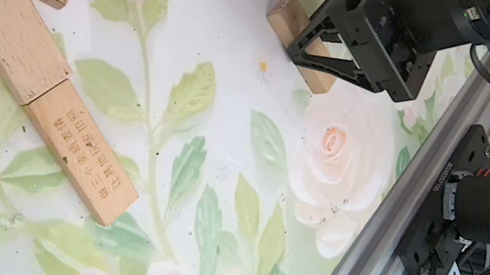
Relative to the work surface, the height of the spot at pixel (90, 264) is 0.0 centimeters.
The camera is 25.7 centimeters above the work surface.
